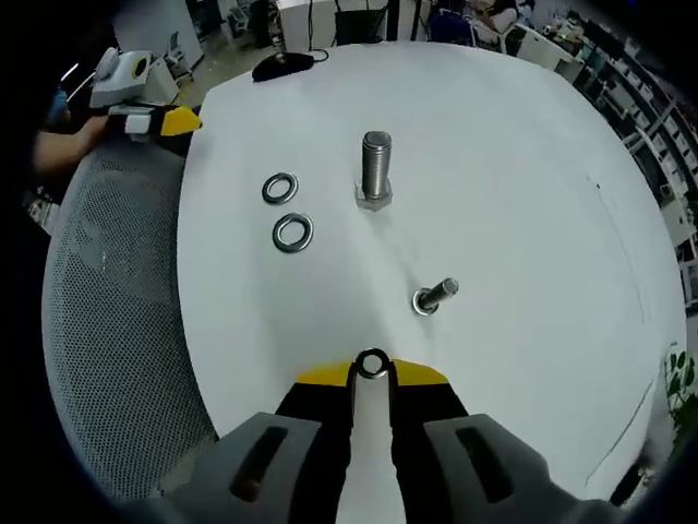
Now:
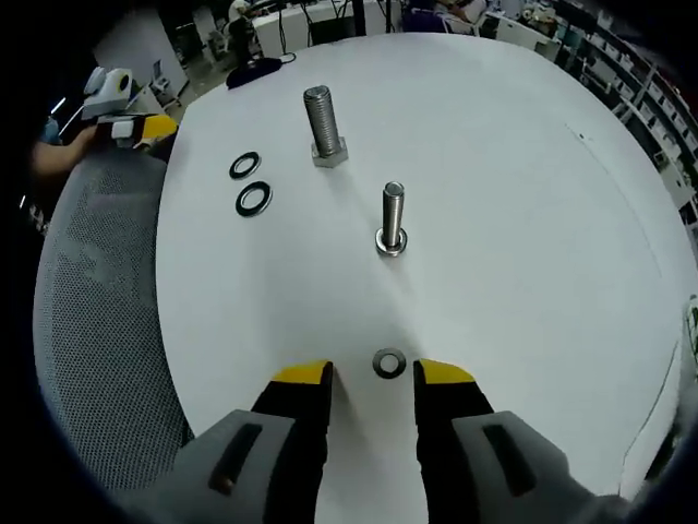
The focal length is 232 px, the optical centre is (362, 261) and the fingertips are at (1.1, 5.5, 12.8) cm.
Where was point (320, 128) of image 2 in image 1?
[371, 174]
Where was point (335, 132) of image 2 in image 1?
[384, 179]
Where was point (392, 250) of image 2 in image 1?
[425, 311]
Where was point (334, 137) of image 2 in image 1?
[382, 184]
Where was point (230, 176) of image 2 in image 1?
[263, 198]
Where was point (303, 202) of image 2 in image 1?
[346, 245]
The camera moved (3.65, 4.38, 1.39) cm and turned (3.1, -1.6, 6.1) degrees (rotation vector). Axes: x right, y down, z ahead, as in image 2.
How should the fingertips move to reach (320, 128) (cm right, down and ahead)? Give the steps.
In image 1: (371, 174)
Lens distortion: too large to triangulate
Estimated depth: about 14.9 cm
Right of the camera: about -3.2 cm
Down from the camera: about -9.9 cm
Offset = (right, down, depth) - fingertips = (-3.2, -9.9, 14.9) - (1.1, 5.5, 12.8) = (-4.3, -15.4, 2.1) cm
Would the fingertips close on that exact spot? no
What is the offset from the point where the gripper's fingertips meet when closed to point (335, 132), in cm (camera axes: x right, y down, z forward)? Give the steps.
In image 1: (384, 179)
Lens distortion: too large to triangulate
Estimated depth: about 15.9 cm
Right of the camera: about -2.1 cm
Down from the camera: about -10.0 cm
Offset = (right, down, depth) - fingertips = (-2.1, -10.0, 15.9) - (1.1, 5.5, 12.8) = (-3.2, -15.5, 3.1) cm
Would the fingertips close on that exact spot? no
